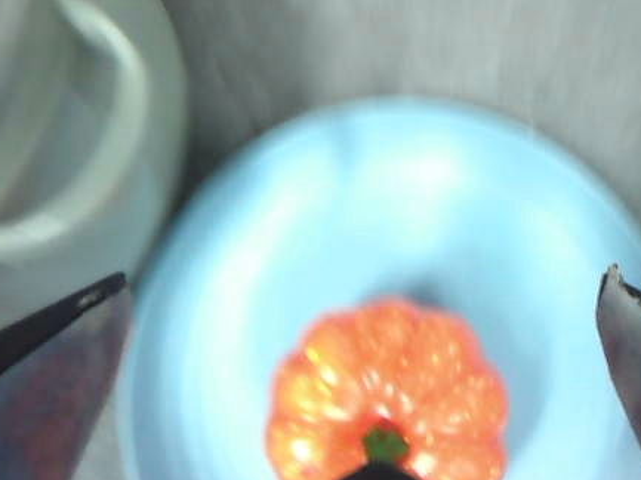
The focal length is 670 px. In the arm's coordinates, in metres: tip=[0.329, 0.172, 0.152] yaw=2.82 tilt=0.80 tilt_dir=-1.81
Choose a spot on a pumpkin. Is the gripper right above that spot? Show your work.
Pumpkin: pixel (388, 403)
Where the gripper would land: (387, 352)
Error right in the image ≈ 0.001 m
Error up in the image ≈ -0.015 m
Image right, in the arm's axes = (cos(yaw), sin(yaw)) = (cos(2.82), sin(2.82)) = (-0.949, 0.316)
Image up, in the arm's axes = (-sin(yaw), cos(yaw)) = (-0.316, -0.949)
Move = error right × image right + error up × image up = 0.001 × (-0.949, 0.316) + (-0.015) × (-0.316, -0.949) = (0.004, 0.015) m
Target = tip + move = (0.329, 0.172) + (0.004, 0.015) = (0.333, 0.187) m
Distance to move = √(0.004² + 0.015²) = 0.016 m
Lined up (within 0.02 m)? 0.016 < 0.02, so yes
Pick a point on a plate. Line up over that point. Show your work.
Plate: pixel (385, 194)
Where the gripper would land: (387, 352)
Error right in the image ≈ -0.003 m
Error up in the image ≈ 0.073 m
Image right, in the arm's axes = (cos(yaw), sin(yaw)) = (cos(2.82), sin(2.82)) = (-0.949, 0.316)
Image up, in the arm's axes = (-sin(yaw), cos(yaw)) = (-0.316, -0.949)
Move = error right × image right + error up × image up = -0.003 × (-0.949, 0.316) + 0.073 × (-0.316, -0.949) = (-0.020, -0.070) m
Target = tip + move = (0.329, 0.172) + (-0.020, -0.070) = (0.309, 0.102) m
Distance to move = √((-0.020)² + (-0.070)²) = 0.073 m
Lined up before moving (within 0.02 m)? 0.073 ≥ 0.02, so no
